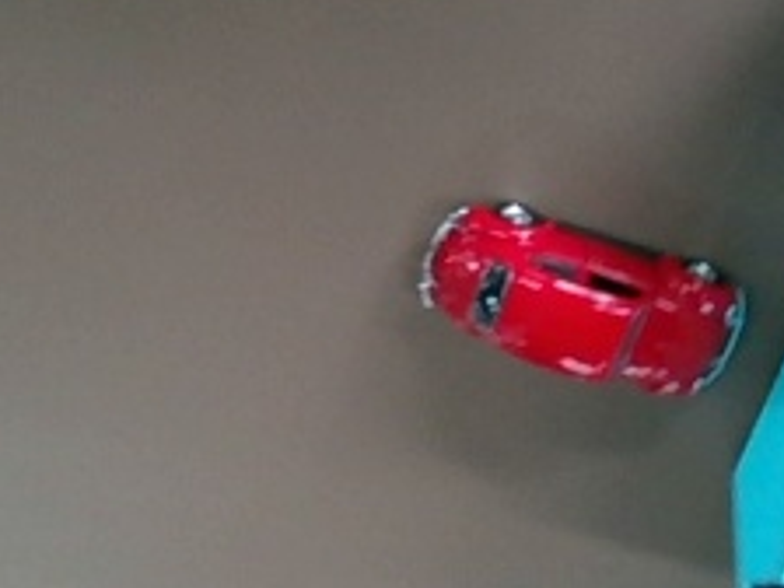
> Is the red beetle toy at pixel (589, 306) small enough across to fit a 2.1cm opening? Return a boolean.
False
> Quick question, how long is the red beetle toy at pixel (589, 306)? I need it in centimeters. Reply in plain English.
A ruler laid along the red beetle toy at pixel (589, 306) would read about 10.9cm.
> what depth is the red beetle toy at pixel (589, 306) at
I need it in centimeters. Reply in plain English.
The photo places the red beetle toy at pixel (589, 306) at a depth of 44.8cm.
